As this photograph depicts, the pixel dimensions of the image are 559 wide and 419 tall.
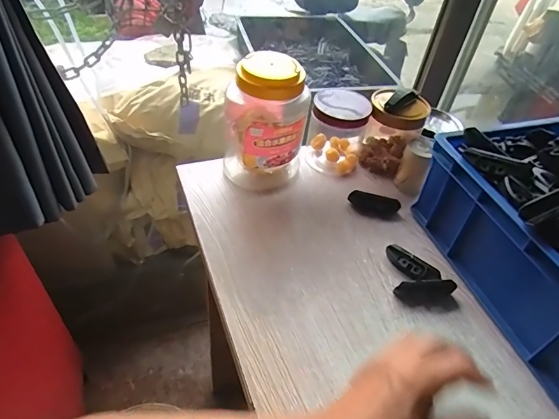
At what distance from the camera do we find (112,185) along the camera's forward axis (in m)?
1.153

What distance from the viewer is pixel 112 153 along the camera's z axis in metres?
1.016

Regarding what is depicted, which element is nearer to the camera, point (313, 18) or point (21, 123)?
point (21, 123)

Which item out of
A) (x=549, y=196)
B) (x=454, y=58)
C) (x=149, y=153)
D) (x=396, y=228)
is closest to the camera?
(x=549, y=196)

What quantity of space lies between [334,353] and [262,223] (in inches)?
7.66

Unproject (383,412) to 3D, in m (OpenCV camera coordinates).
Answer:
(0.075, 0.147, 0.289)

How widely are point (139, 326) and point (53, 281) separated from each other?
0.890 feet

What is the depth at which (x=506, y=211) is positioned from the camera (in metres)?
0.404

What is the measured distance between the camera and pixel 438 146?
0.492 metres

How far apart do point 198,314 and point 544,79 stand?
1811 mm

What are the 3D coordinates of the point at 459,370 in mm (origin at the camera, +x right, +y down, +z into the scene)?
(140, 126, 311)

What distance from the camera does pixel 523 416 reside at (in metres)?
0.383

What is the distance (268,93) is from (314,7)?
1439mm

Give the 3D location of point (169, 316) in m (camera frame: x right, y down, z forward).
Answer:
(-0.321, 0.312, 1.170)

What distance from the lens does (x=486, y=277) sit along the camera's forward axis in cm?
46.9

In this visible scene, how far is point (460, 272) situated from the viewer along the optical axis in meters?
0.493

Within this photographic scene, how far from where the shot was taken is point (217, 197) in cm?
55.6

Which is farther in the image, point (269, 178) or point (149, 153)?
point (149, 153)

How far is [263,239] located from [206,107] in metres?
0.675

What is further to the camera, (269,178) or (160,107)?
(160,107)

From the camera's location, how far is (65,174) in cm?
63.9

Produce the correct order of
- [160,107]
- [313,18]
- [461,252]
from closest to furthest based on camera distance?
1. [461,252]
2. [160,107]
3. [313,18]

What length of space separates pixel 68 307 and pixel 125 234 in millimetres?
254
